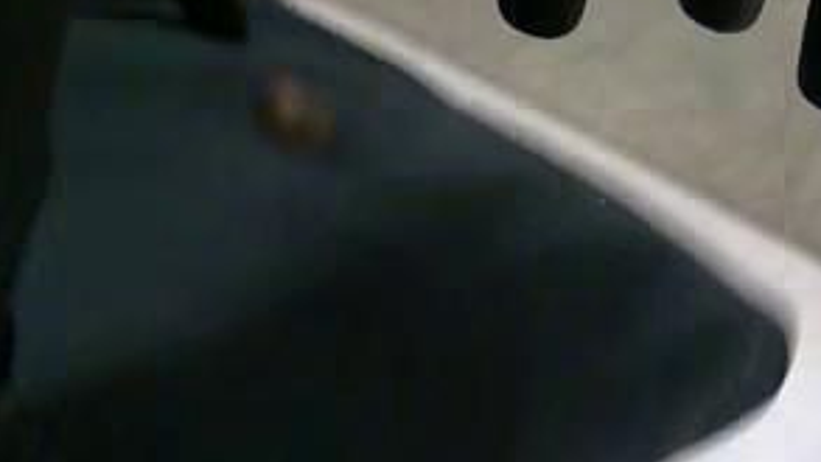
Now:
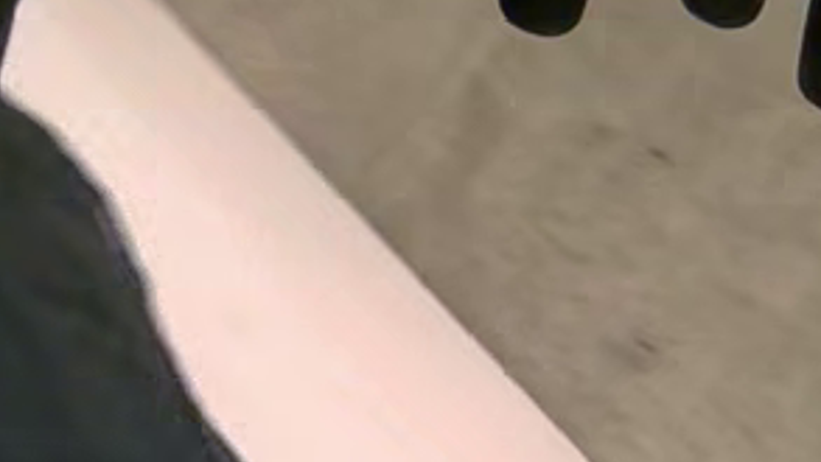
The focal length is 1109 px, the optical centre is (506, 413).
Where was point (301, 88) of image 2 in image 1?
[679, 117]
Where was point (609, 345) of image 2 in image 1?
out of view
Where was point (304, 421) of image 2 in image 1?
out of view
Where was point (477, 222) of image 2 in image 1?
out of view
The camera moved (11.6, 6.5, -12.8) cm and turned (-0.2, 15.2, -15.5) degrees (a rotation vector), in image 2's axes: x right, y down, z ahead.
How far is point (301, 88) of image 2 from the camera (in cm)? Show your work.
Same point in image 1: (679, 117)
Lens distortion: small
Without the rotation = (679, 117) rotated by (0.2, -15.2, 15.5) degrees = (459, 134)
Disparity in x = 459 - 301 = 158 px
Pixels from centre = 459 - 506 = -47 px
Depth = (focal length · move right - pixels from centre · move ahead) / disparity = (1109 · 11.6 - (-47) · (-12.8)) / 158 = (12864.4 - 601.6) / 158 = 12262.8 / 158 = 77.6 cm
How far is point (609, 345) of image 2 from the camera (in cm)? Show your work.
Same point in image 1: out of view, so can't triangulate
Depth ≈ 69.9 cm
